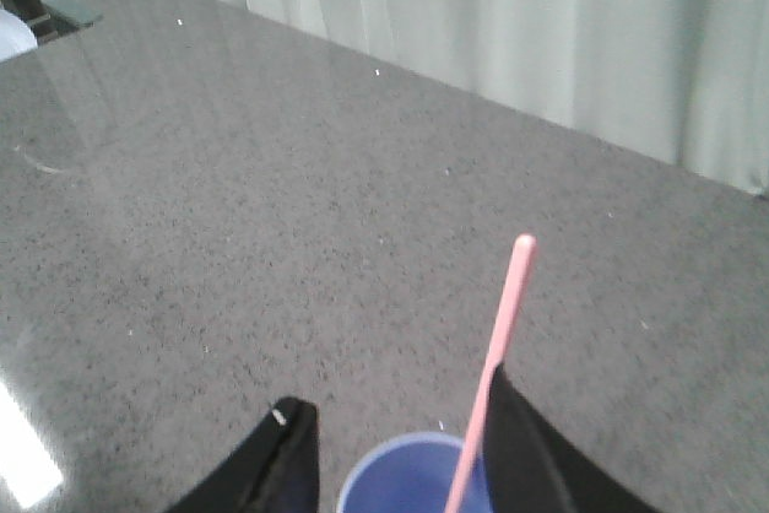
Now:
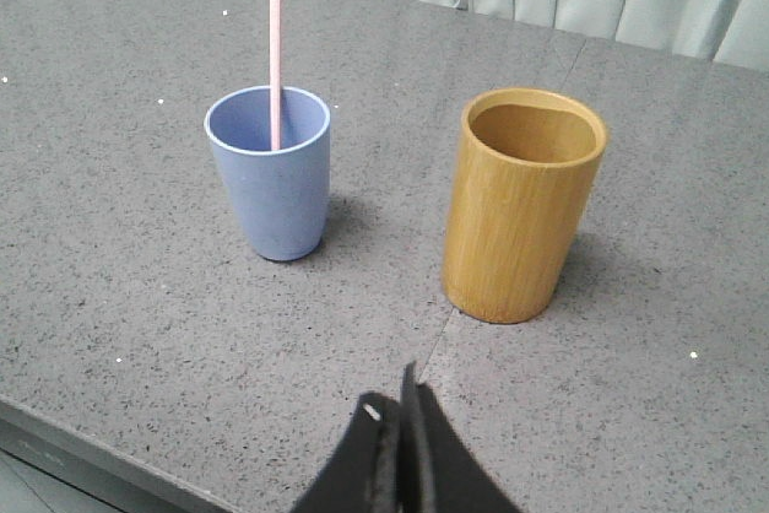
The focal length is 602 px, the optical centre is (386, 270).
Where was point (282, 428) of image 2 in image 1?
out of view
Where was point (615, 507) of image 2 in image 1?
out of view
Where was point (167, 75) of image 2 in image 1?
[361, 261]
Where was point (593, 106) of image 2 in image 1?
out of view
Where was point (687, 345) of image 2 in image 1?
out of view
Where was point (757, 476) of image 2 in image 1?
out of view
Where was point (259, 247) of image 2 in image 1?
out of view
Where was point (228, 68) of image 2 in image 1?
[431, 260]
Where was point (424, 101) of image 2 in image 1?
[685, 367]
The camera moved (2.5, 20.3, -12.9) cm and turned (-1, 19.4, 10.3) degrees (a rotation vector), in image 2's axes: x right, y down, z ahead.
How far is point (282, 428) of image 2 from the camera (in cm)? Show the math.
In image 1: out of view, so can't triangulate
Depth by eye ≈ 35.0 cm
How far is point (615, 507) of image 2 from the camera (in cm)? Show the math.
In image 1: out of view, so can't triangulate
Depth by eye ≈ 32.3 cm
